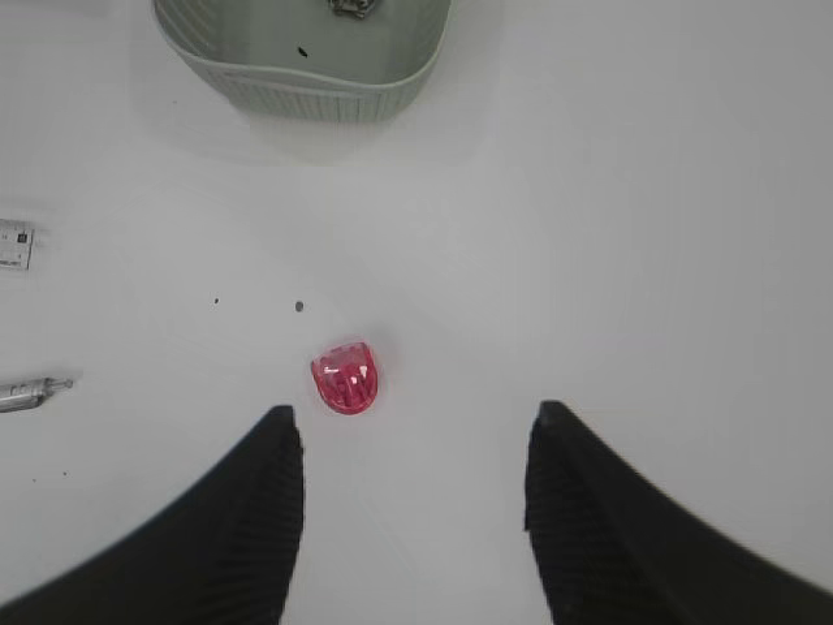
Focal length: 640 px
What depth would a depth sensor at the camera report for the ruler at 16,235 (m)?
0.384
